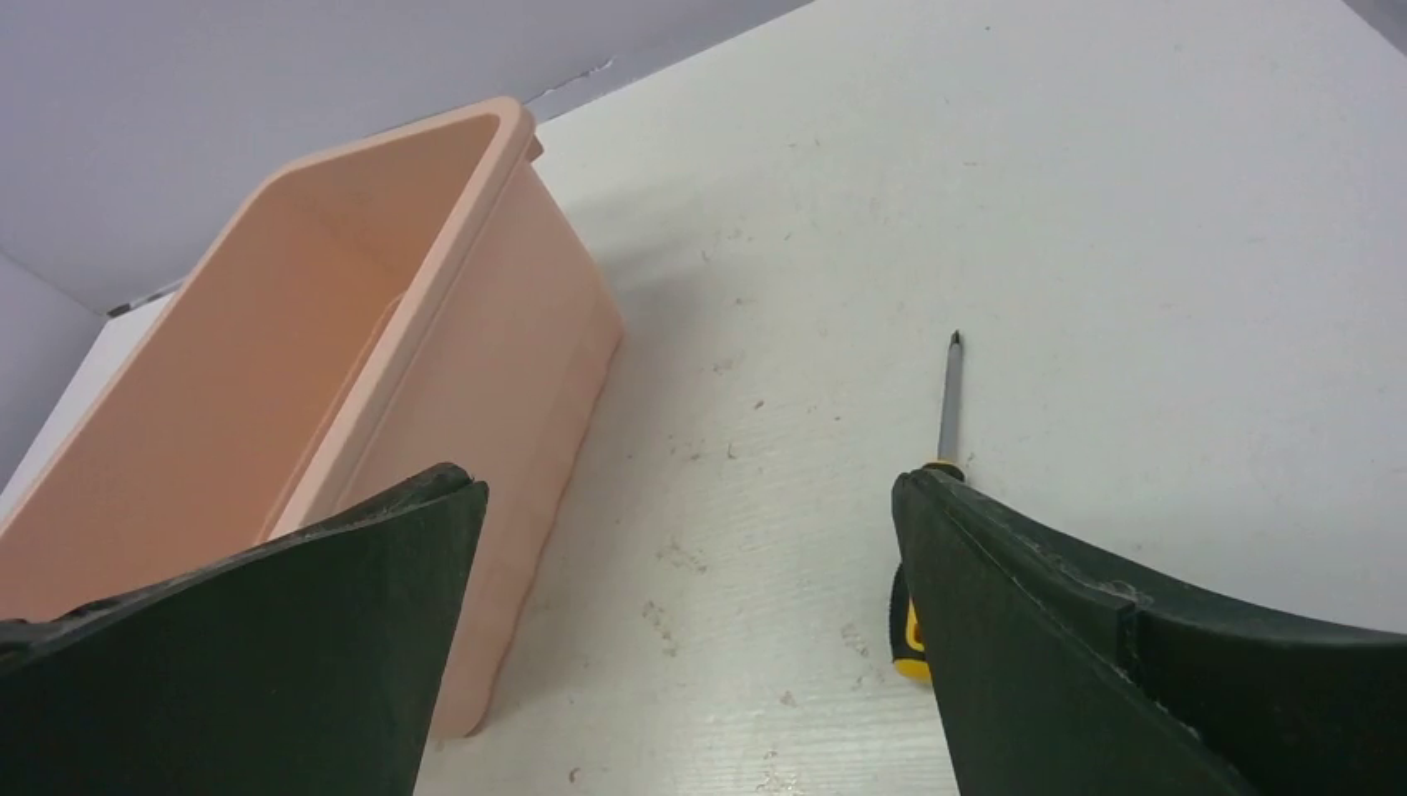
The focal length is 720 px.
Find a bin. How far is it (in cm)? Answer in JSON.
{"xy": [384, 339], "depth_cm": 26.7}
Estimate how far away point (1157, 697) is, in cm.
6.6
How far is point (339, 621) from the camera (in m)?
0.093
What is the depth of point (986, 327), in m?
0.323
